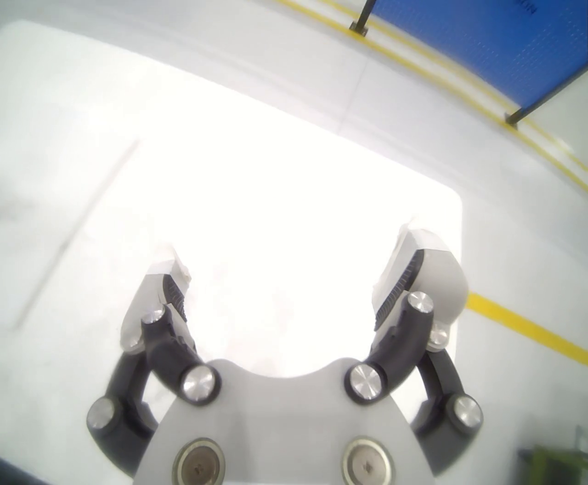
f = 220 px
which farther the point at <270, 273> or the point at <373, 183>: The point at <373, 183>
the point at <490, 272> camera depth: 1.25 meters
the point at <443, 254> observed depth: 0.08 meters
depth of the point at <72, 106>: 0.32 meters
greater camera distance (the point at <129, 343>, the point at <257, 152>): The point at <257, 152>
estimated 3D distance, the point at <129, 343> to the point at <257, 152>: 0.34 meters
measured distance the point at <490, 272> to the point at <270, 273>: 1.55 meters
